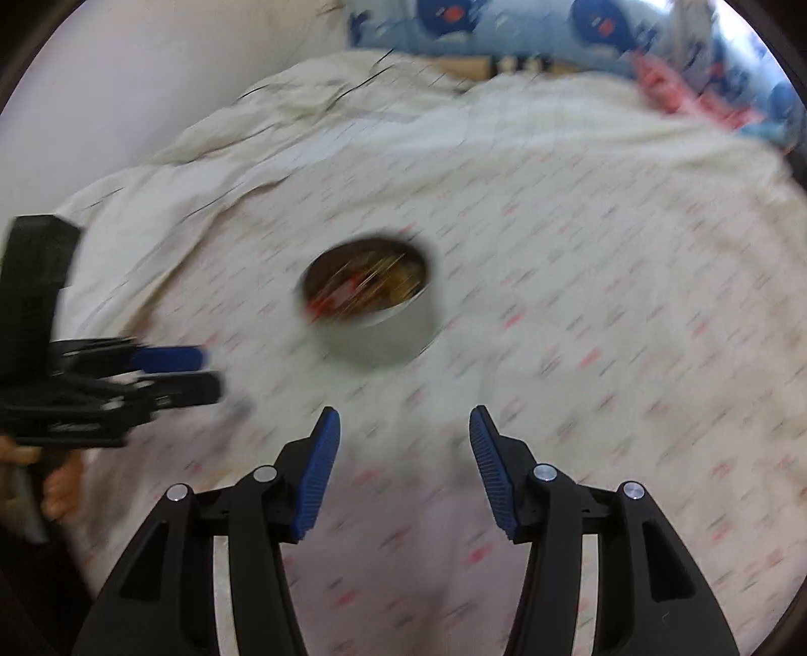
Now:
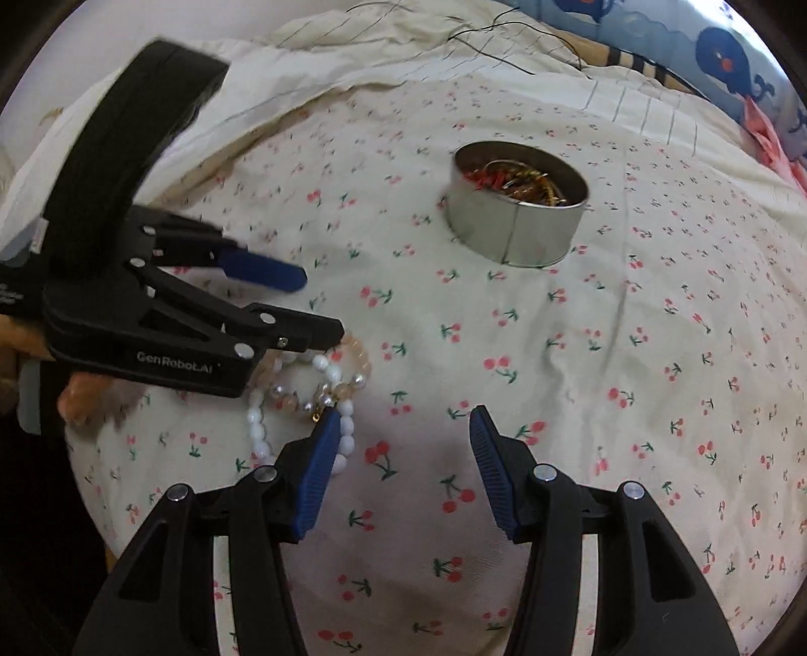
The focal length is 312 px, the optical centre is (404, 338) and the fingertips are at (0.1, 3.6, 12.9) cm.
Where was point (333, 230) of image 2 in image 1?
[227, 375]
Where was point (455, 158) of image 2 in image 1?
[299, 286]
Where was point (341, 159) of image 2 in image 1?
[229, 292]
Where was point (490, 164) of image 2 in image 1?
[336, 274]
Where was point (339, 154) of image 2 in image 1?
[228, 286]
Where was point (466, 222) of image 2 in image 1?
[334, 338]
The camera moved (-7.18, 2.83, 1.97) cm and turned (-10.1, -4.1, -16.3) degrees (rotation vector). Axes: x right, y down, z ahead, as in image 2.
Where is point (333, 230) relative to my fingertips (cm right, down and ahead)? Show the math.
In image 1: (227, 375)
Lens distortion: too large to triangulate
Depth: about 20.6 cm
Right of the camera: about -5.0 cm
Down from the camera: about -7.6 cm
From the fingertips = (right, down, depth) - fingertips = (-5.0, -7.6, 20.6) - (0.1, 3.6, 12.9) = (-5.1, -11.2, 7.7) cm
Between the fingers? no
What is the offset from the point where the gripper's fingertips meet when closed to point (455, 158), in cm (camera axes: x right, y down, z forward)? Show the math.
In image 1: (299, 286)
Lens distortion: too large to triangulate
Depth: about 17.9 cm
Right of the camera: about 3.3 cm
Down from the camera: about -11.9 cm
From the fingertips = (right, down, depth) - fingertips = (3.3, -11.9, 17.9) - (0.1, 3.6, 12.9) = (3.2, -15.5, 5.0) cm
Between the fingers? no
